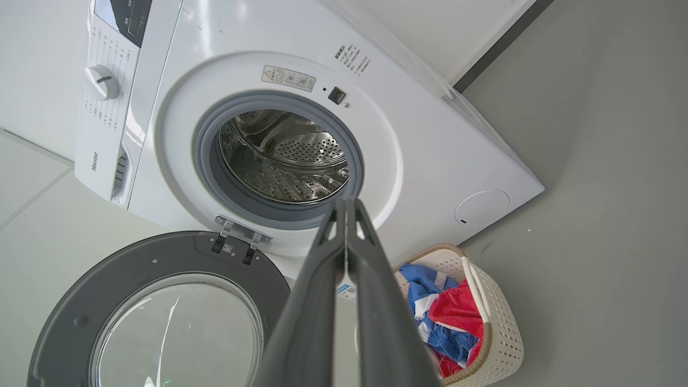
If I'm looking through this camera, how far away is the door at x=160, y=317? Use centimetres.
49.7 cm
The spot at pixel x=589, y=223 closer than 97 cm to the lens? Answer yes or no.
yes
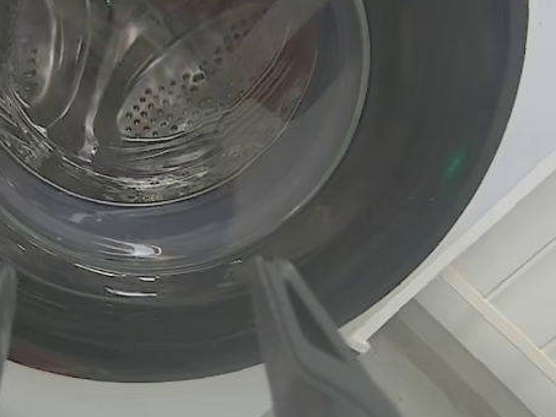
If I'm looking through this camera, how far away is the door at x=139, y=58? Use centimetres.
45.0 cm
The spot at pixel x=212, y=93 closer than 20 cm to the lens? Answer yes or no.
no
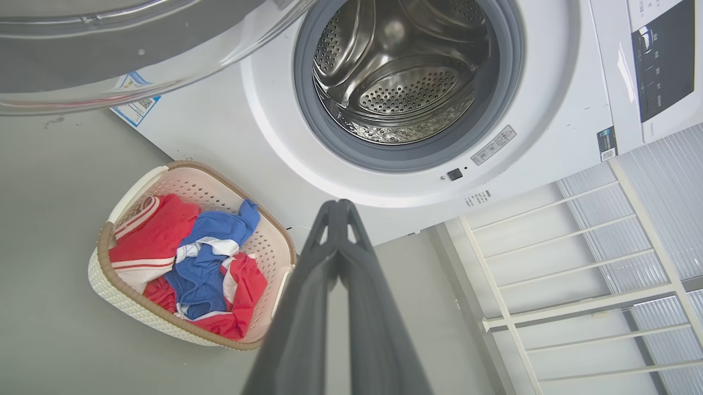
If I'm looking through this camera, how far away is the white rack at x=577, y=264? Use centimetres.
149.6 cm
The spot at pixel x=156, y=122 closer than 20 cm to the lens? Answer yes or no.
no
